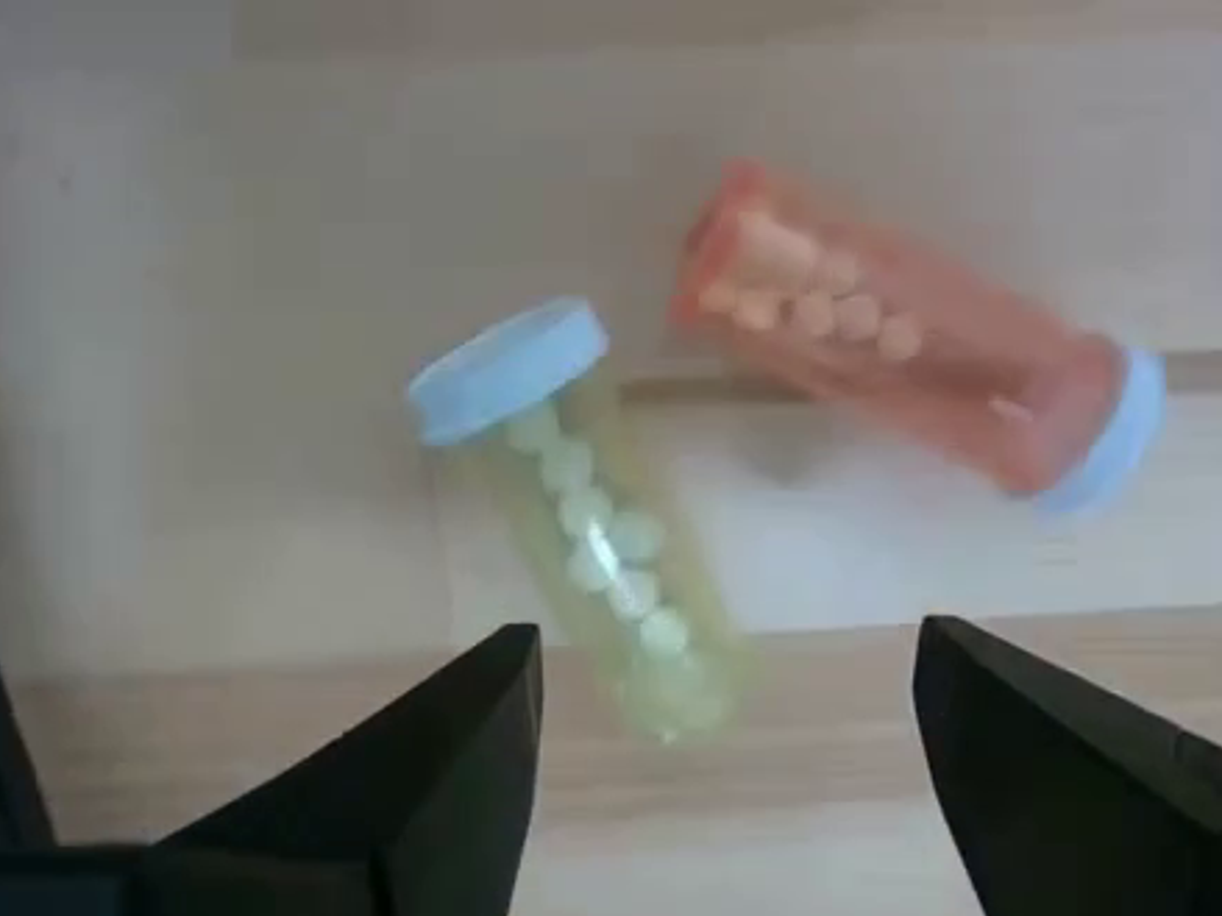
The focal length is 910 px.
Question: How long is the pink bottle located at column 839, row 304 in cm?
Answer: 6.7 centimetres.

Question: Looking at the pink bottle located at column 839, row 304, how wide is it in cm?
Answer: 2.6 centimetres.

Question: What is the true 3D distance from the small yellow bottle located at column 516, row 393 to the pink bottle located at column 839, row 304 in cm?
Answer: 4.7 centimetres.

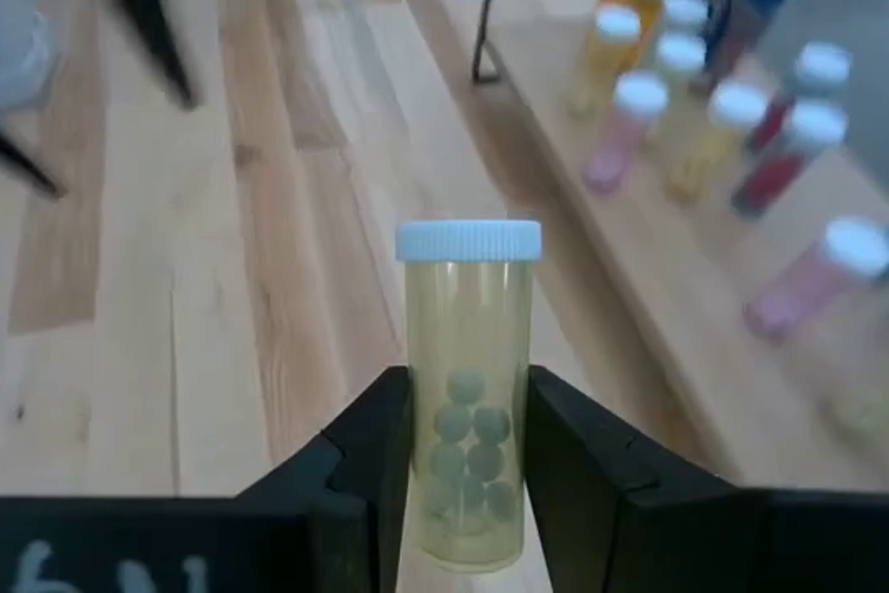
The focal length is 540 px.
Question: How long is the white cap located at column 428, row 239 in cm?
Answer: 2.7 centimetres.

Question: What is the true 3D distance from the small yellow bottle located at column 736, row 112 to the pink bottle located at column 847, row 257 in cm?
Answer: 9.3 centimetres.

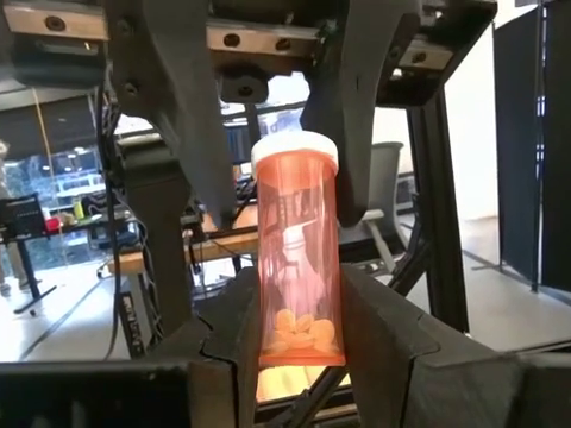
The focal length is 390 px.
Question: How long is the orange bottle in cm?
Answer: 6.1 centimetres.

